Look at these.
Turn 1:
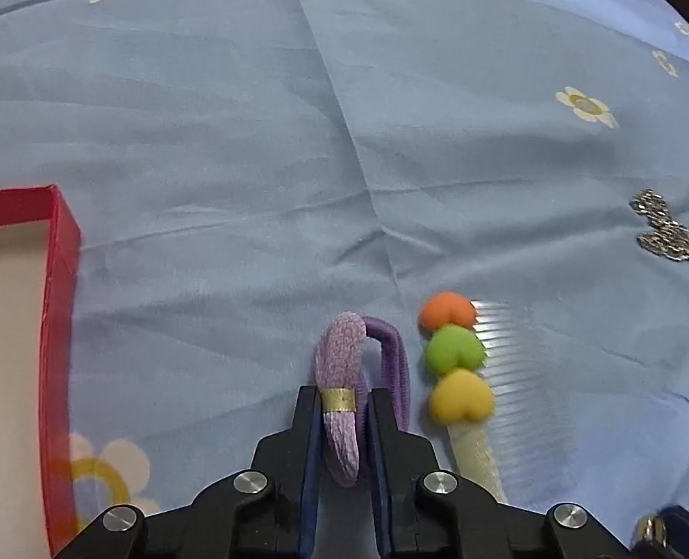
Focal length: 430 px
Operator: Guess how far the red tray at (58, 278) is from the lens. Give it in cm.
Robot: ~11.0 centimeters
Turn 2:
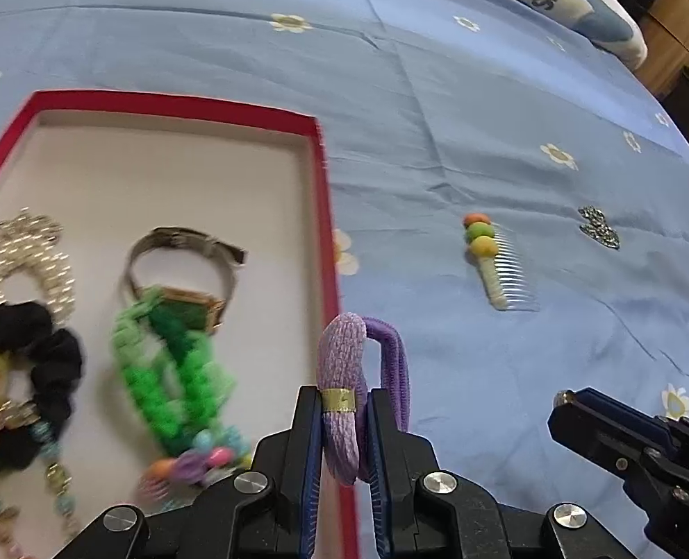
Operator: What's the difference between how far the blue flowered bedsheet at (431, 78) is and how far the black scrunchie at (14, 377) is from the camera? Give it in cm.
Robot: ~27.3 centimeters
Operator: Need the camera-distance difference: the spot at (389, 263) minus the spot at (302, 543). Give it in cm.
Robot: ~19.9 centimeters
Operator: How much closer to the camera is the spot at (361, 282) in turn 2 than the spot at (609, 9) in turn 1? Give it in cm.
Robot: 15.7 centimeters
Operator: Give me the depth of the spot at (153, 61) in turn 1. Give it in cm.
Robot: ~18.1 centimeters
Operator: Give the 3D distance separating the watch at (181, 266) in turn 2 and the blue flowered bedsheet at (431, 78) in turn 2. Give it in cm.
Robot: ~34.6 centimeters
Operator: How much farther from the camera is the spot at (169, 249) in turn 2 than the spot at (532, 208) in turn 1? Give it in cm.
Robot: 3.4 centimeters
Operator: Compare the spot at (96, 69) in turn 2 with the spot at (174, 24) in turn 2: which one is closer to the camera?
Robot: the spot at (96, 69) in turn 2
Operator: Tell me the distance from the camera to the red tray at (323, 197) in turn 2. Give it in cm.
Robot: ~24.8 centimeters
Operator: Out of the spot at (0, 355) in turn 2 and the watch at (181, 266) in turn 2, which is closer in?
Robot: the spot at (0, 355) in turn 2
